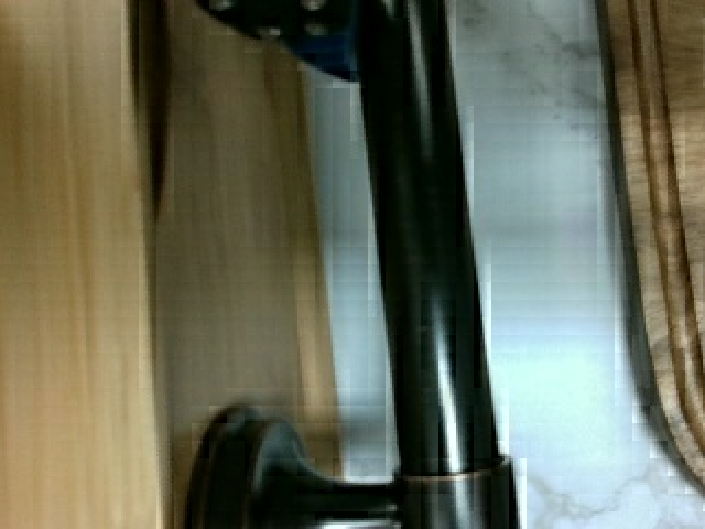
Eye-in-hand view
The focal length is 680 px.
I'd like the distance from the camera to the surface at column 536, row 111. Answer: about 229 mm
What's the depth to the surface at column 688, row 355? Answer: about 198 mm
Tell me if the surface at column 633, row 274 is beyond 120 mm from the camera. Answer: yep
Distance of the surface at column 635, row 95 relative to the surface at column 549, row 285? Answer: about 66 mm
When you look at this photo, can you tell me which of the two, the surface at column 73, row 34 or the surface at column 580, row 393, is positioned farther away from the camera that took it? Answer: the surface at column 580, row 393
